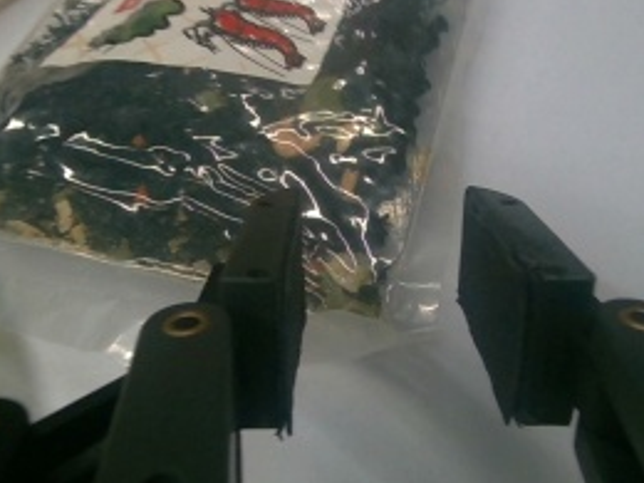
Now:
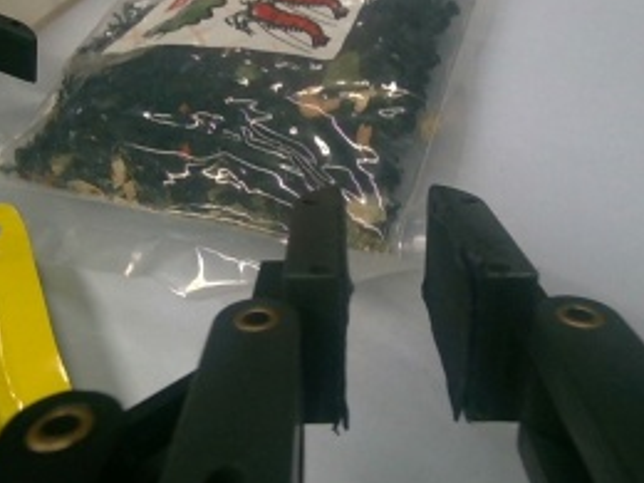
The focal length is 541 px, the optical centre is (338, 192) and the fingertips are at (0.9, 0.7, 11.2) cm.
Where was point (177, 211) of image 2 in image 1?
[135, 265]
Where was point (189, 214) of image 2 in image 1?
[149, 268]
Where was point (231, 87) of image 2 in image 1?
[193, 116]
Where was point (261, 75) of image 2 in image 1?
[227, 103]
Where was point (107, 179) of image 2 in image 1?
[51, 221]
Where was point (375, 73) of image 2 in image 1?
[358, 103]
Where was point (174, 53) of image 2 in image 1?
[125, 71]
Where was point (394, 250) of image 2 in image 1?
[387, 320]
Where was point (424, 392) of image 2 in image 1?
out of view
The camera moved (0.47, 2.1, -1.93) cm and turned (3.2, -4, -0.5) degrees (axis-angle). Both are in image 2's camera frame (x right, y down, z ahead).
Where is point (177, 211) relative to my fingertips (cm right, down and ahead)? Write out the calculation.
In image 1: (135, 265)
Lens distortion: small
With the camera's turn undone = (135, 265) rotated by (-3.2, 4, 0.5) degrees = (175, 292)
Shift in y = 292 − 211 = 81 px
Pixels from centre = 292 − 192 = 100 px
Depth = (focal length × move down − pixels from centre × move ahead) ÷ shift = (541 × 2.1 − 100 × (-1.93)) ÷ 81 = (1136.1 − (-193)) ÷ 81 = 1329.1 ÷ 81 = 16.4 cm
Right of the camera = (x − centre x) × depth ÷ focal length = (177 − 338) × 16.4 ÷ 541 = -4.9 cm
Down from the camera = (y − centre y) × depth ÷ focal length = (211 − 192) × 16.4 ÷ 541 = 0.6 cm
From the fingertips = (right, down, depth) − fingertips = (-4.9, 0.6, 16.4) − (0.9, 0.7, 11.2) = (-5.8, -0.1, 5.2) cm
If I closed now, would that point be between the fingertips? no
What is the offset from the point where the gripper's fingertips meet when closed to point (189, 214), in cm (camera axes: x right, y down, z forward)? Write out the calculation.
In image 1: (149, 268)
Lens distortion: small
With the camera's turn undone = (149, 268) rotated by (-3.2, 4, 0.5) degrees = (188, 296)
Shift in y = 296 − 214 = 82 px
Pixels from centre = 296 − 192 = 104 px
Depth = (focal length × move down − pixels from centre × move ahead) ÷ shift = (541 × 2.1 − 104 × (-1.93)) ÷ 82 = (1136.1 − (-200.72)) ÷ 82 = 1336.82 ÷ 82 = 16.3 cm
Right of the camera = (x − centre x) × depth ÷ focal length = (189 − 338) × 16.3 ÷ 541 = -4.5 cm
Down from the camera = (y − centre y) × depth ÷ focal length = (214 − 192) × 16.3 ÷ 541 = 0.7 cm
From the fingertips = (right, down, depth) − fingertips = (-4.5, 0.7, 16.3) − (0.9, 0.7, 11.2) = (-5.4, 0.0, 5.1) cm
If I closed now, would that point be between the fingertips? no
